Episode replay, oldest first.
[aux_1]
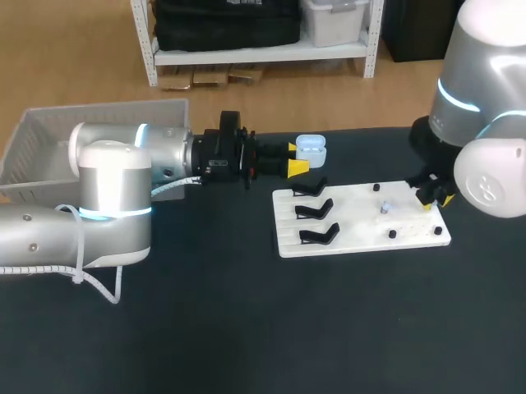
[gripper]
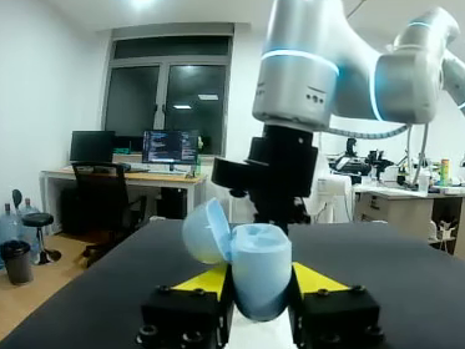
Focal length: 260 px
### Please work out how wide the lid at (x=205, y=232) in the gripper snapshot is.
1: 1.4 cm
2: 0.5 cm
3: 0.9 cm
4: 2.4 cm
4: 2.4 cm

